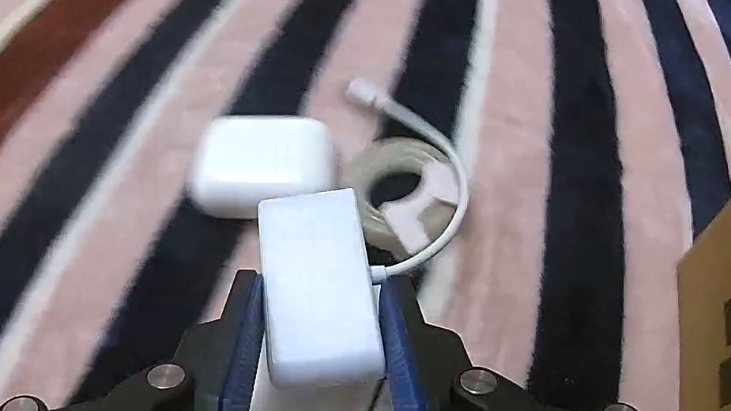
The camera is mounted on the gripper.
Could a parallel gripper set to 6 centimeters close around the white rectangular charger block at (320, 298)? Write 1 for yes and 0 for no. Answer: 1
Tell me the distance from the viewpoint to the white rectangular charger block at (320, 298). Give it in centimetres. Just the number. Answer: 11
